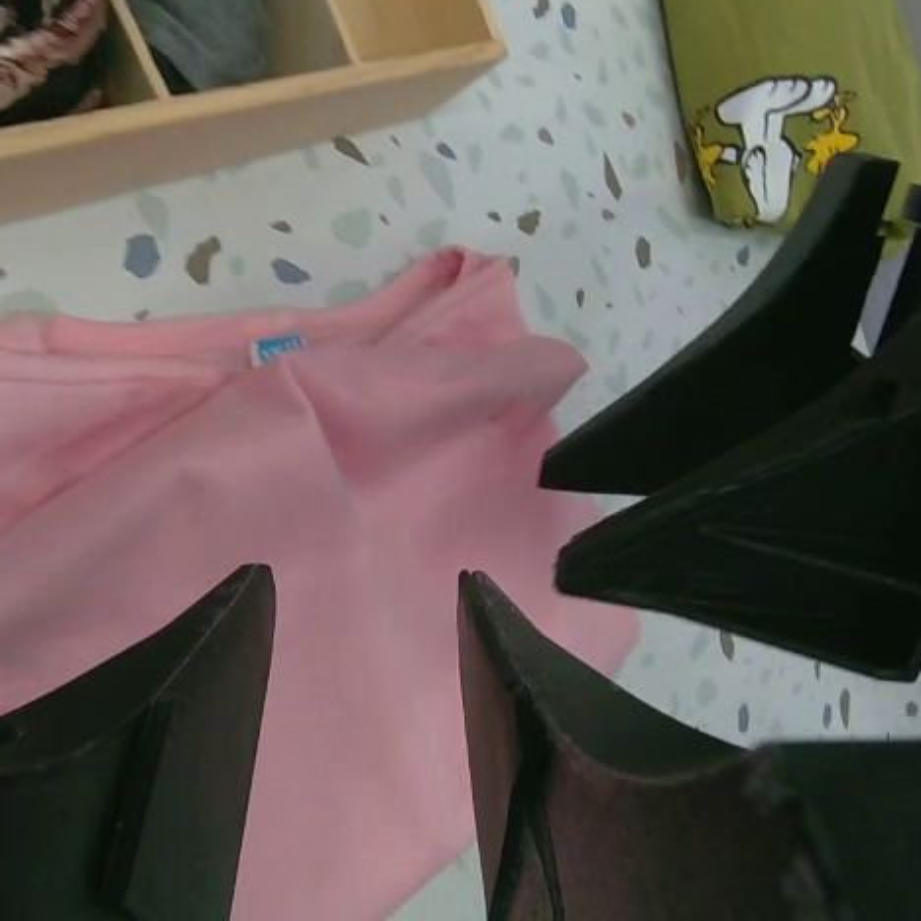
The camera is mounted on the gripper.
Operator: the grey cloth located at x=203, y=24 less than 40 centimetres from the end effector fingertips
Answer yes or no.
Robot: yes
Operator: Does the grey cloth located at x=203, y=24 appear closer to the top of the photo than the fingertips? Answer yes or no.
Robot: yes
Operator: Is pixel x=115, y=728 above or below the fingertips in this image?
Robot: below
